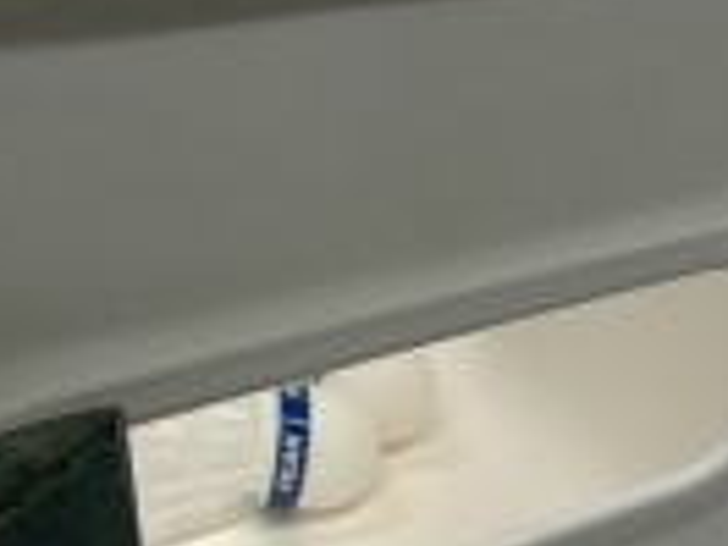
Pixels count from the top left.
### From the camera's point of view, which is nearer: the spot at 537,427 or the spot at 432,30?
spot at 432,30

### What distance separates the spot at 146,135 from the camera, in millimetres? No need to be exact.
86

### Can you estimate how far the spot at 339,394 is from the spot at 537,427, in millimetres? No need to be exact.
45

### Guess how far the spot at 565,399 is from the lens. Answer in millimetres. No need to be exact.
261

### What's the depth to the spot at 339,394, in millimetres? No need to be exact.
259

